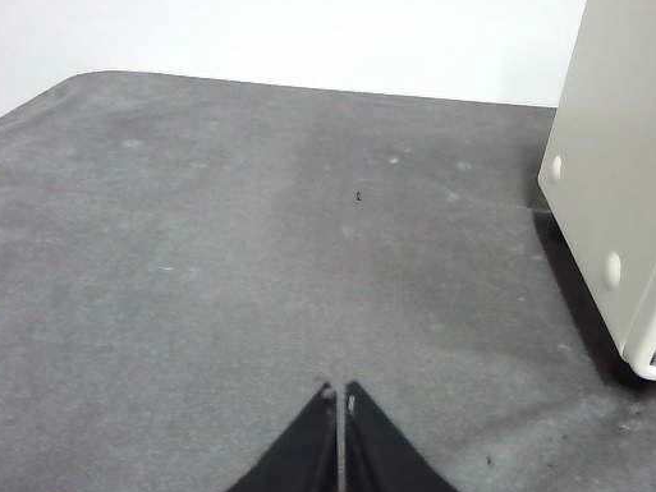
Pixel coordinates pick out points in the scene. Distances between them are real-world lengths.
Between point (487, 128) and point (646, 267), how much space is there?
0.40 m

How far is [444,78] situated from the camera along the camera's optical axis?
0.70 metres

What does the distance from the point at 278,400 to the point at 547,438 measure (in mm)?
128

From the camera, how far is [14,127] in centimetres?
56.5

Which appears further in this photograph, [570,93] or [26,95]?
[26,95]

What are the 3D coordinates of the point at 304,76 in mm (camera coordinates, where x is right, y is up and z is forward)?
(-28, 207, 714)

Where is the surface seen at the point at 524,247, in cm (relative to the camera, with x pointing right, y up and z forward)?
(14.2, -0.1, 41.6)

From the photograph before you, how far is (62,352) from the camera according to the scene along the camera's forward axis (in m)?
0.30

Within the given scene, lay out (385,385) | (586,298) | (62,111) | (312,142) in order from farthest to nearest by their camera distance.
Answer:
(62,111) → (312,142) → (586,298) → (385,385)

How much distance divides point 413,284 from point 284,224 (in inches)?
4.45

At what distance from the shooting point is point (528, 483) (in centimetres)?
24.5

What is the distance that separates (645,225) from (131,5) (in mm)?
620

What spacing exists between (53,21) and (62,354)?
54.1 cm

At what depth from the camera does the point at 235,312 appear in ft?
1.10

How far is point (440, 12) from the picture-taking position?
65.8 cm

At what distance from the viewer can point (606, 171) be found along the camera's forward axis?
31.5 cm

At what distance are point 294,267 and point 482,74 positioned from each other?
432 millimetres

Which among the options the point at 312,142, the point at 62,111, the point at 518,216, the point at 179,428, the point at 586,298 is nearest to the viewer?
the point at 179,428

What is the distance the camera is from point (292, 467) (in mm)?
85

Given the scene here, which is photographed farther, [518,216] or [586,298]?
[518,216]

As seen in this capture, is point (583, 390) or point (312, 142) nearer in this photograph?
point (583, 390)

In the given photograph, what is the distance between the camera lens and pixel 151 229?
1.355 ft

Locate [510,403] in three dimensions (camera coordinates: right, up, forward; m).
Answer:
(0.091, -0.078, 0.284)
